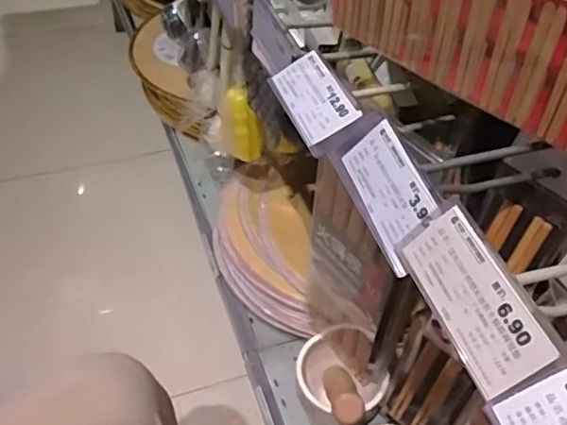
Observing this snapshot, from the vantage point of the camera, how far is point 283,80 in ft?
1.420

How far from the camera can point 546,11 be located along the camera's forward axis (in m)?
0.305

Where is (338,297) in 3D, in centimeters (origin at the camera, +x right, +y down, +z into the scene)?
(5.9, 9.1, 62.0)

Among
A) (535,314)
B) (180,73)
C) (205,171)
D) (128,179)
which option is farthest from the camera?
(128,179)

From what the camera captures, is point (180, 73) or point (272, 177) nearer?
point (272, 177)

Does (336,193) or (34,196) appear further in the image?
(34,196)

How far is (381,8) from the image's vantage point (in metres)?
0.396

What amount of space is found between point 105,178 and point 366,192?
1.071m

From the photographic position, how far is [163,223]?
128.0 centimetres

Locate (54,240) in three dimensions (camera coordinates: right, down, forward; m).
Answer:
(-0.497, 0.061, 1.252)

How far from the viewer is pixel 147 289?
124.7cm

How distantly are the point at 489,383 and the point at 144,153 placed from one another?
1.176 m

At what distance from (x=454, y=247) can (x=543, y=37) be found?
0.129 meters

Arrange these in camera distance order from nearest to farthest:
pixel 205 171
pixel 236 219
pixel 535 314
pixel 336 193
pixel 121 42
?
pixel 535 314
pixel 336 193
pixel 236 219
pixel 205 171
pixel 121 42

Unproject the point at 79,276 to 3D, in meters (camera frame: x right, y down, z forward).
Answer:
(-0.438, 0.137, 1.240)

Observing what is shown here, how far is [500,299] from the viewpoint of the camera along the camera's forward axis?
0.269 m

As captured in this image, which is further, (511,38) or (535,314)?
(511,38)

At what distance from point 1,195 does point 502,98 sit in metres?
1.148

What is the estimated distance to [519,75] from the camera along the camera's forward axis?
34.3 cm

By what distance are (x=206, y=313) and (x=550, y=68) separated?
3.321ft

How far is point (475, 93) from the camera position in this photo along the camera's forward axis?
14.65 inches

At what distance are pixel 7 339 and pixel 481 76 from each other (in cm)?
109.7

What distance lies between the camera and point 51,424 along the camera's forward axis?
1.308ft
